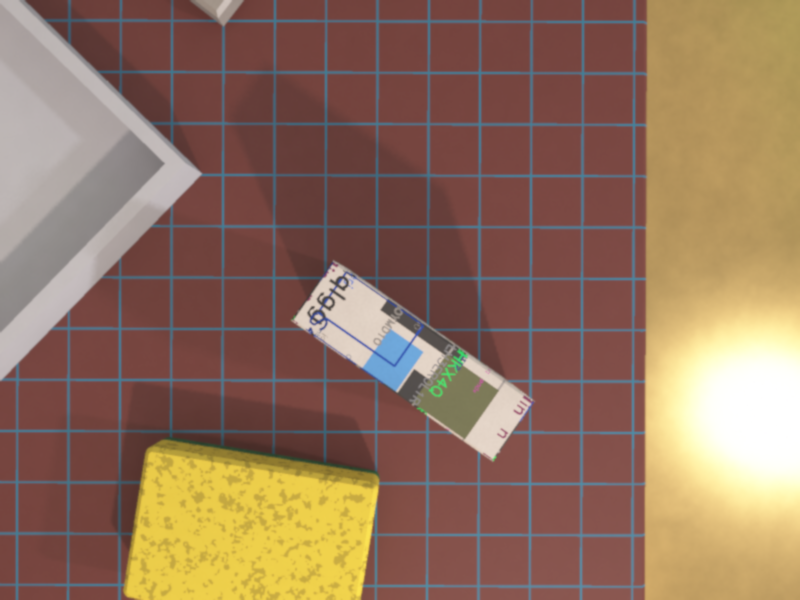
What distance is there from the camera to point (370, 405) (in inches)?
13.74

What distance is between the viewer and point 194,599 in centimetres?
32.4

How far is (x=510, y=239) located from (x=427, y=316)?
0.175ft

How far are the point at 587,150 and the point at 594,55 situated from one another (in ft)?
0.147

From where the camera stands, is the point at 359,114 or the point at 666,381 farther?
the point at 666,381

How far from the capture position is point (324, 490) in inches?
12.74

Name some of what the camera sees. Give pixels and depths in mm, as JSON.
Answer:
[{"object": "box", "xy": [413, 360], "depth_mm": 274}]

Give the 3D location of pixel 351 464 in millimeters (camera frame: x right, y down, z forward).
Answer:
(-23, 77, 349)

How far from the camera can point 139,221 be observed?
13.08 inches

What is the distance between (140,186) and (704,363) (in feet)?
2.797

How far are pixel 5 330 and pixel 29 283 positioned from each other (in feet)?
0.103

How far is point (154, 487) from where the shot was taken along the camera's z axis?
0.324 metres

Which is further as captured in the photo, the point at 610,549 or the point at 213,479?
the point at 610,549

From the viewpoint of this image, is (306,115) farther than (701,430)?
No

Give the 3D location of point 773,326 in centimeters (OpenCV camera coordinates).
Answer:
(50.3, 3.6, 99.8)

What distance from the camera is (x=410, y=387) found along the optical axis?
10.81 inches

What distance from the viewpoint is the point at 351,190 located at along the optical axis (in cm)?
34.9

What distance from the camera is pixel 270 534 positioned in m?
0.324
